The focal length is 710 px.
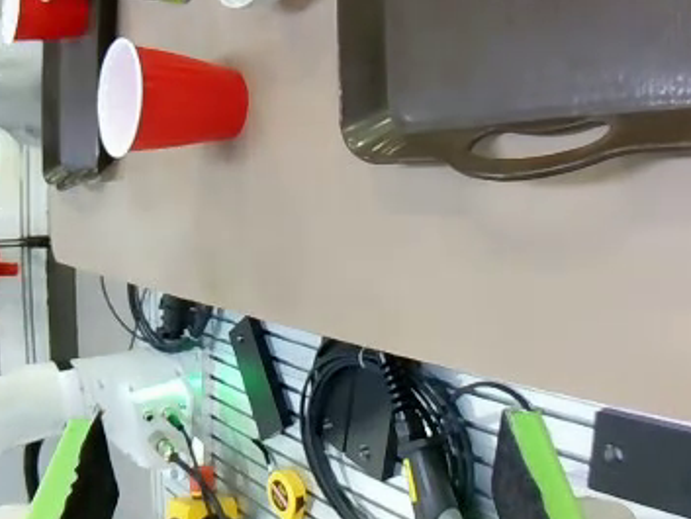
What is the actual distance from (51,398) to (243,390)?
0.897ft

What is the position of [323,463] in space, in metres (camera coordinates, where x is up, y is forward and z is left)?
(-0.225, 0.763, 0.021)

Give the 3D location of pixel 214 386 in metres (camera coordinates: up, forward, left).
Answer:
(-0.181, 0.981, 0.183)

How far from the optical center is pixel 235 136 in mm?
612

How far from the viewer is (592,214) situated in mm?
340

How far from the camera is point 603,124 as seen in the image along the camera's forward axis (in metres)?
0.330

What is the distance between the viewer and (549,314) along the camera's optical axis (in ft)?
1.199

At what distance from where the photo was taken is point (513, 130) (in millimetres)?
373

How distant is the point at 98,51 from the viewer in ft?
2.807

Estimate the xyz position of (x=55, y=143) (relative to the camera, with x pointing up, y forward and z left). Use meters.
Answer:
(0.184, 1.064, 0.463)

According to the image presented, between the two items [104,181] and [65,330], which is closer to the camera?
[104,181]

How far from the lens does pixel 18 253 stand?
3.861 metres

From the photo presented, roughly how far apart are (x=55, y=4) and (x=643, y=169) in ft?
2.701

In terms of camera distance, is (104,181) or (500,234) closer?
(500,234)

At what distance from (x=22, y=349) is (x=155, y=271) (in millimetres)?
3656

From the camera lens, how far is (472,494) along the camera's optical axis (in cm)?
60.2

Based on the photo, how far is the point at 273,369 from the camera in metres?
0.857

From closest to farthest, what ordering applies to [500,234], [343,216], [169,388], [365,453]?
[500,234] < [343,216] < [365,453] < [169,388]

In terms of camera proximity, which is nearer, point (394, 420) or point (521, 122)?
point (521, 122)

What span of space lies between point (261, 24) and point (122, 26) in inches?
13.40

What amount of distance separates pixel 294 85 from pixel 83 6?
530 millimetres

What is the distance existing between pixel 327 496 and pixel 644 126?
1.902 ft

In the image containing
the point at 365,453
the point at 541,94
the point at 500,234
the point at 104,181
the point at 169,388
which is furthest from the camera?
the point at 169,388
